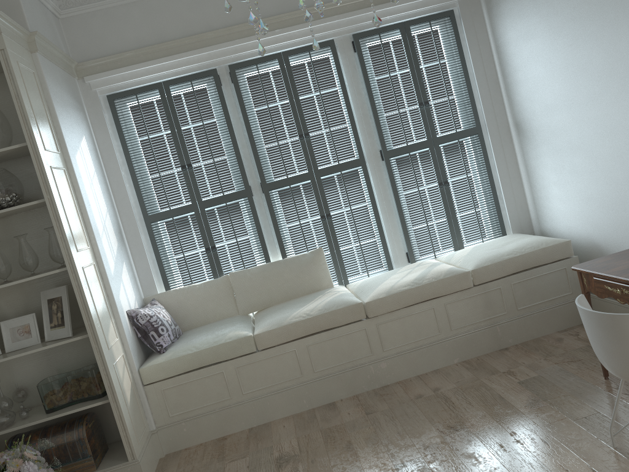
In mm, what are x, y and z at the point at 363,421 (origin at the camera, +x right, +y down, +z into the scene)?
(303, 1136, 3340)

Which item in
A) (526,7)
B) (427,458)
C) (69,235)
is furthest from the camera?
(526,7)

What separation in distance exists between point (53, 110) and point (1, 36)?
536 millimetres

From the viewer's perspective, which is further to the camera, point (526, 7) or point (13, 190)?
point (526, 7)

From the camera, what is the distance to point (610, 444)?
8.07ft

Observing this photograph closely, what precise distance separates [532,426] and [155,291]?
2.88 m

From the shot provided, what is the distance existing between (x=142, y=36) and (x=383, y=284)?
2631 millimetres

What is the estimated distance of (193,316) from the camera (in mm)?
4204

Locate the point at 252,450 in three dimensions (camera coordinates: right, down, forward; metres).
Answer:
(-0.38, 1.32, 3.36)

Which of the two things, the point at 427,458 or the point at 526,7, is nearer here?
the point at 427,458

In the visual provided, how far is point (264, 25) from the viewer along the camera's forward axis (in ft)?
4.42

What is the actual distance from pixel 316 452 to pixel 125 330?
4.79 ft

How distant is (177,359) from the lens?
142 inches

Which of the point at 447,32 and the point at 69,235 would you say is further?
the point at 447,32

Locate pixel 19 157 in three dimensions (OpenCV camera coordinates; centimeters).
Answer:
(-182, -48, 336)

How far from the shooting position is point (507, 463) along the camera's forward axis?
8.31 ft

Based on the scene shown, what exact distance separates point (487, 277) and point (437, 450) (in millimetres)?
1432

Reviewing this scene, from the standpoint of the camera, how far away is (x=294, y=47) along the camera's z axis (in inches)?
171

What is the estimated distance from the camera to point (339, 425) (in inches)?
133

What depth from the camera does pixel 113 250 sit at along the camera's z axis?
3818 mm

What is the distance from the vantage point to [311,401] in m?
3.74

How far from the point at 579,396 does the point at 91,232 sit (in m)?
3.03

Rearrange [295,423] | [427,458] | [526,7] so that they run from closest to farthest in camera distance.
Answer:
[427,458], [295,423], [526,7]
